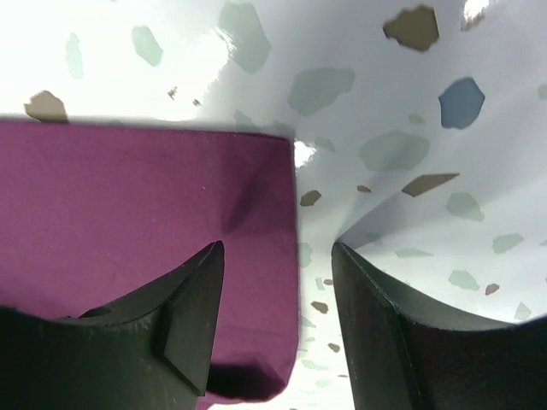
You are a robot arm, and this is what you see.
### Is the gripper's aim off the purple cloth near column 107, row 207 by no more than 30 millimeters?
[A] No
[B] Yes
[A] No

